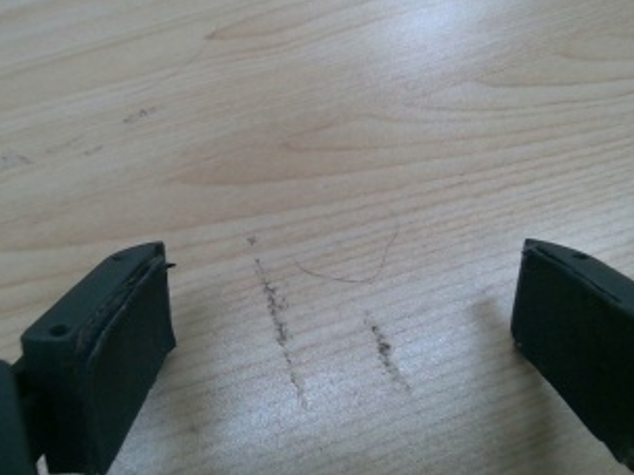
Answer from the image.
Q1. Say the depth of the spot at (561,379). Tell me briefly.
A1. That's 8.0 centimeters.

Q2. Say the depth of the spot at (235,379). Tell me briefly.
A2. That's 10.1 centimeters.

Q3. Say the depth of the spot at (218,120). Tell me briefly.
A3. That's 13.7 centimeters.

